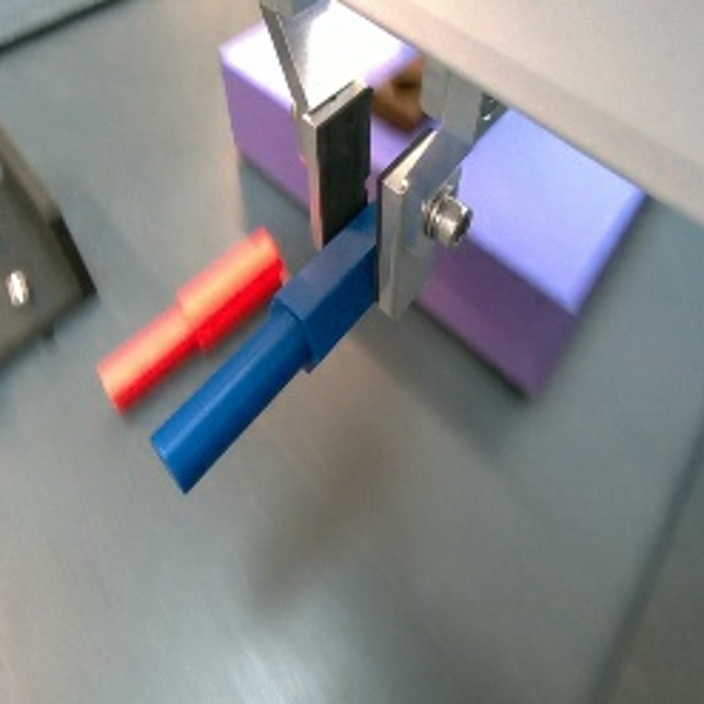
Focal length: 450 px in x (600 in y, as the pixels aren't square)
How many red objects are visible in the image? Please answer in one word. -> One
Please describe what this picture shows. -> A gripper holds a blue peg-like part above a grey surface, on which a similar red part and a purple block are also visible.
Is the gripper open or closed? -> The gripper is closed on a blue part.
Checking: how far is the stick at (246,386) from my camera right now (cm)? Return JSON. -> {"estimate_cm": 12.8}
